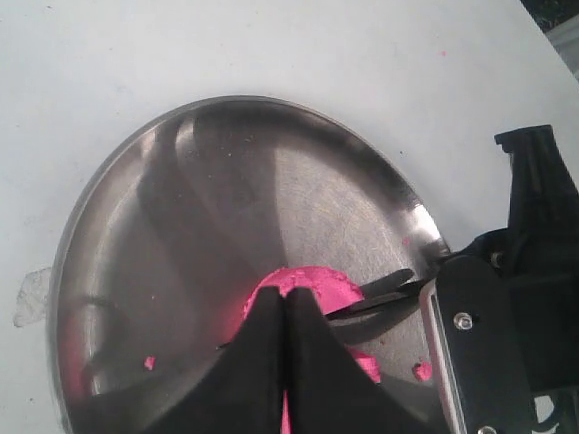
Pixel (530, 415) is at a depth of 17.0 cm.
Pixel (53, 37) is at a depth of 25.8 cm.
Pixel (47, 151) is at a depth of 23.4 cm.
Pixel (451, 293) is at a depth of 17.8 cm.
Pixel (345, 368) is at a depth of 8.3 cm.
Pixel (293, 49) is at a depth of 36.1 cm.
